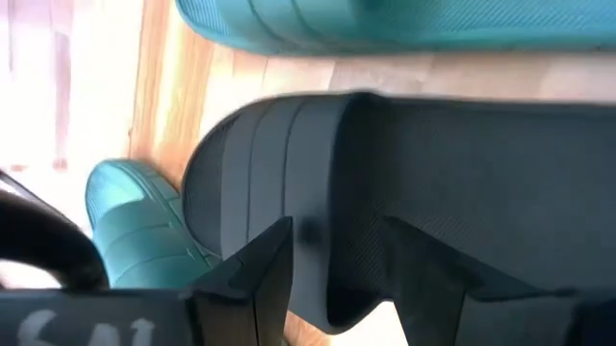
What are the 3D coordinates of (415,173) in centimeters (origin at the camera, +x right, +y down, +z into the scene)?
(4.0, -0.1, 11.8)

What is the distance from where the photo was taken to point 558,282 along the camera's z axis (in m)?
0.102

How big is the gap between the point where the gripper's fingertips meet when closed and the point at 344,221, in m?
0.013

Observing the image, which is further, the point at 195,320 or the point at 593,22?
the point at 593,22

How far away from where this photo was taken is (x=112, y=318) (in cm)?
3.3

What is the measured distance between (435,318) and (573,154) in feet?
0.235

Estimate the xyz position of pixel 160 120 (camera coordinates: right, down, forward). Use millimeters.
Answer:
(-114, -42, 236)

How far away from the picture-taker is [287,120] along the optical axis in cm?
11.6

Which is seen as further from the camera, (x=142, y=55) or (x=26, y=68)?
(x=26, y=68)

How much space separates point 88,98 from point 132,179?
121mm

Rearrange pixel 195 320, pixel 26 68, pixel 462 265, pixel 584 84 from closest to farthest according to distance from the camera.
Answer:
pixel 195 320 → pixel 462 265 → pixel 584 84 → pixel 26 68

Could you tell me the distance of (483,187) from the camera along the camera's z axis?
4.30 inches

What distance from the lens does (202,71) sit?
8.18 inches

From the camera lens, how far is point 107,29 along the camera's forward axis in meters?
0.253

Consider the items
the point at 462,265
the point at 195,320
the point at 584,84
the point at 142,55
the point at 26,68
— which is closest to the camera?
the point at 195,320

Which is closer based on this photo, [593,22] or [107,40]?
[593,22]

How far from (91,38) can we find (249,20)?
21.9 centimetres

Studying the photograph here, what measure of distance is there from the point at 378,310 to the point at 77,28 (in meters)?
0.336

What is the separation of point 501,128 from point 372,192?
5.0cm

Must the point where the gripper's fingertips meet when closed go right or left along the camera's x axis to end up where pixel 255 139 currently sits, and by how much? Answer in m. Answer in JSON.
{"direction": "left", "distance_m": 0.032}

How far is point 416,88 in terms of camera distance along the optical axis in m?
0.144

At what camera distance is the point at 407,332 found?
0.275ft

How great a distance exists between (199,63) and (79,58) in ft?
0.509

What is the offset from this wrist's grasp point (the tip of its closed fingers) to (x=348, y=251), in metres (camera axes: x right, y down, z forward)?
(0.006, 0.011, 0.016)

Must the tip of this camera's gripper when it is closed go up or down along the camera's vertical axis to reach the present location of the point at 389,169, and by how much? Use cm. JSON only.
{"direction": "up", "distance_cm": 2.1}

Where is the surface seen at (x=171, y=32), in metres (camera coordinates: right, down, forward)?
(-0.097, -0.101, 0.217)

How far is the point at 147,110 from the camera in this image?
9.51 inches
